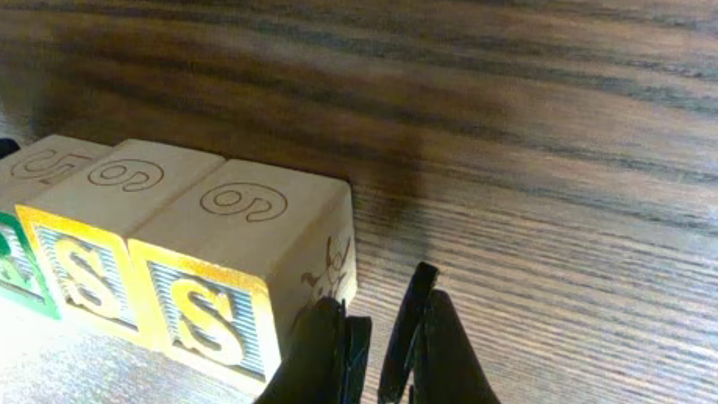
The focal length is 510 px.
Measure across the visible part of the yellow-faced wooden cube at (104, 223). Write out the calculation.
True size ≈ 4.1 cm
Endpoints: (71, 313), (136, 141)
Size in pixels = √((136 - 71)² + (313 - 141)²) = 184 px
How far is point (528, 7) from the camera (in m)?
0.076
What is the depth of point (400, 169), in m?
0.098
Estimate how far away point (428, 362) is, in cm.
6.6
